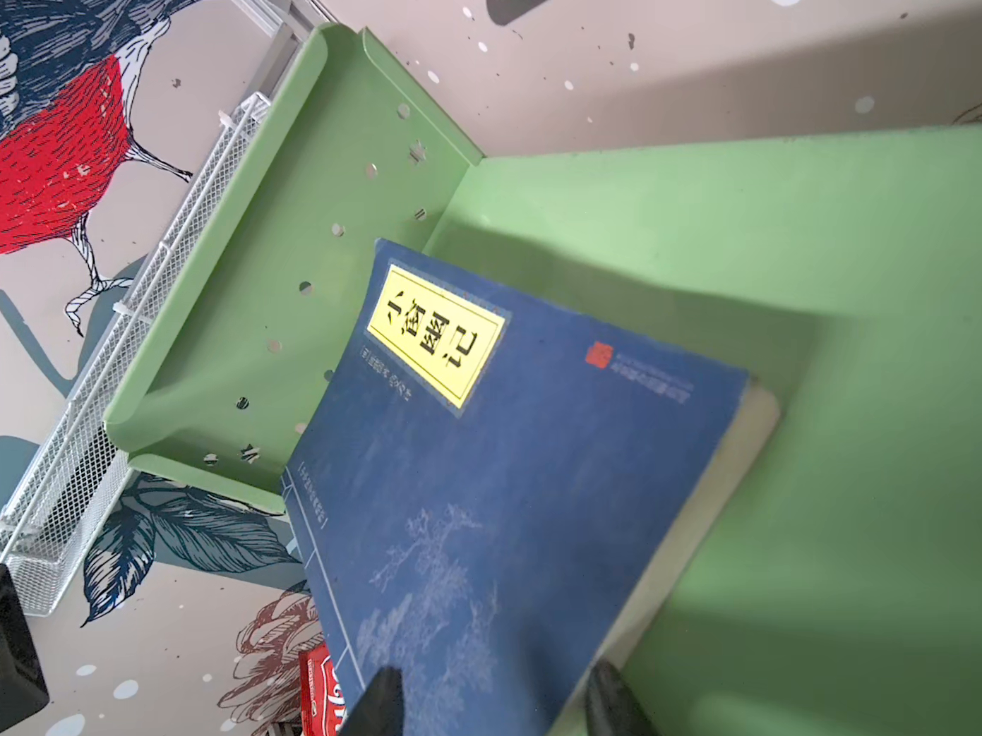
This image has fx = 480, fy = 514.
What move in the plane at right angles to the fingers makes the tool tip face the navy book at (517, 475) head-on?
About 0.5 centimeters right and 2.0 centimeters up.
Compute the distance along the gripper's forward axis from the finger tips to the navy book at (517, 475).
4.2 centimeters.
